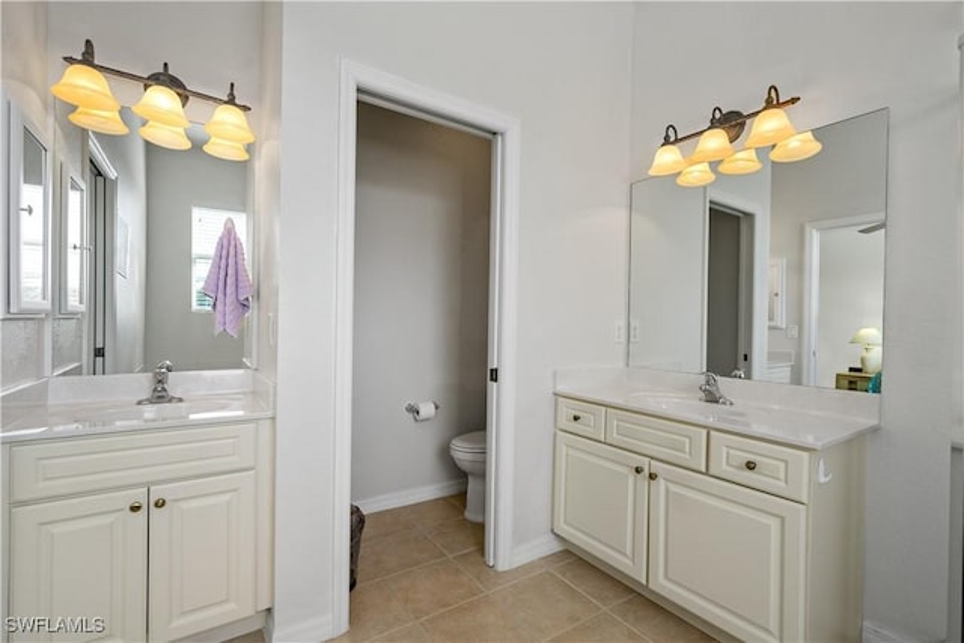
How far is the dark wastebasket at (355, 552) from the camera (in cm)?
198.3
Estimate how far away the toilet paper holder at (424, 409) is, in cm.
291.4
